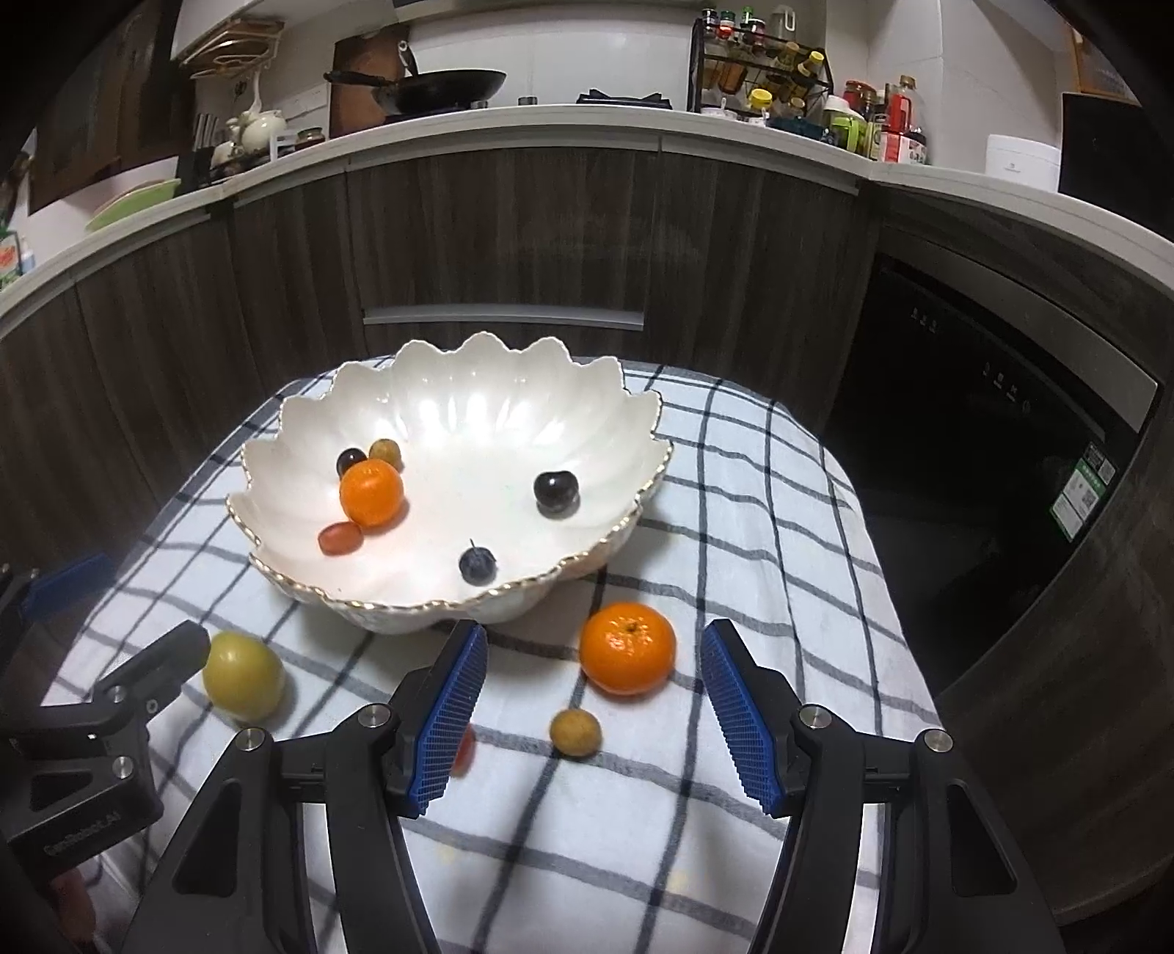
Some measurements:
I want to know how far the checked cloth is from the camera. -> ~0.149 m
Edge to edge, how wide is the mandarin at (625, 643)? -> ~0.044 m
